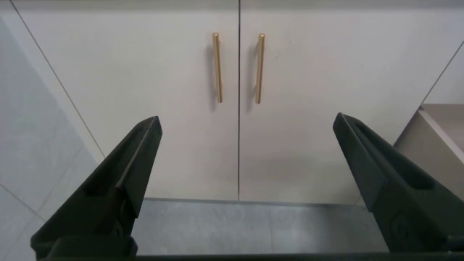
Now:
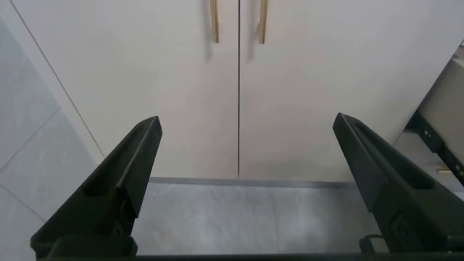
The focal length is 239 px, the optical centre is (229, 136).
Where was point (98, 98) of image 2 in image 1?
[117, 137]
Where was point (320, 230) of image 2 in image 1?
[311, 246]
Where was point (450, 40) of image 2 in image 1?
[414, 100]
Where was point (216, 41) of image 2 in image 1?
[220, 101]
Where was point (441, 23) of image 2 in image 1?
[405, 87]
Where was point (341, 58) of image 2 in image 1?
[325, 110]
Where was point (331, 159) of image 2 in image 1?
[320, 185]
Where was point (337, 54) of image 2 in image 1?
[322, 107]
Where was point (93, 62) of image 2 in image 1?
[114, 111]
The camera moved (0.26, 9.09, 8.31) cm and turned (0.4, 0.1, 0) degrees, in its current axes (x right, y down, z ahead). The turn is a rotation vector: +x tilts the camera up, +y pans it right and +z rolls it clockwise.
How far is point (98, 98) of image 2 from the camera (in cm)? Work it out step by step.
In image 1: (117, 137)
Lens distortion: small
Corrected for the turn = (117, 137) rotated by (-0.4, -0.1, 0) degrees = (116, 139)
Parallax in y = 139 - 98 = 41 px
Pixels from centre = 139 - 136 = 3 px
Depth = (focal length × move down - pixels from centre × move ahead) / parallax = (239 × 9.09 - 3 × 8.31) / 41 = (2172.51 - 24.93) / 41 = 2147.58 / 41 = 52.4 cm
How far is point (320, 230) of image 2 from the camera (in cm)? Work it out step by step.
In image 1: (311, 246)
Lens distortion: small
Corrected for the turn = (311, 246) rotated by (-0.4, -0.1, 0) degrees = (311, 248)
Parallax in y = 248 - 230 = 18 px
Pixels from centre = 248 - 136 = 112 px
Depth = (focal length × move down - pixels from centre × move ahead) / parallax = (239 × 9.09 - 112 × 8.31) / 18 = (2172.51 - 930.72) / 18 = 1241.79 / 18 = 69.0 cm
